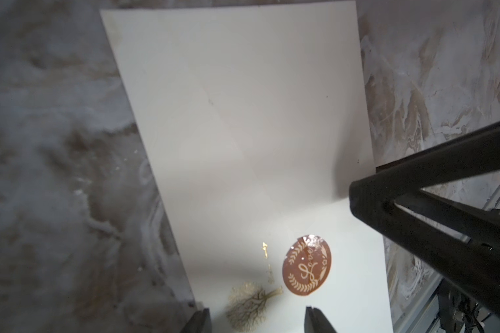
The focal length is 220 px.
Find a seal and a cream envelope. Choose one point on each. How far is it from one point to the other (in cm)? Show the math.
Seal: at (307, 264), depth ≈ 12.6 cm
Cream envelope: at (247, 127), depth ≈ 10.0 cm
Gap in the image plane ≈ 7.4 cm
Depth gap = 12.6 − 10.0 = 2.6 cm
Distance = √(gap in the image plane² + depth gap²) = √(7.4² + 2.6²) = 7.8 cm
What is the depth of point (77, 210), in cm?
7.1
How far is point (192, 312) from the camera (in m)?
0.093
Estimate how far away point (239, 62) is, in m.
0.096
